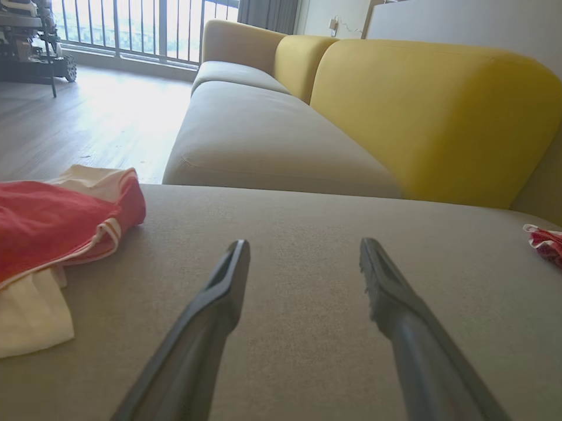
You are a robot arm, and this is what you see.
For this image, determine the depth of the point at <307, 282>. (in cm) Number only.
26.7

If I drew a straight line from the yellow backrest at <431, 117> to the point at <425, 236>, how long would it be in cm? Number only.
41.6

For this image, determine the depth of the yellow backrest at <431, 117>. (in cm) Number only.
65.6

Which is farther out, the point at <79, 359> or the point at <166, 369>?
point at <79, 359>

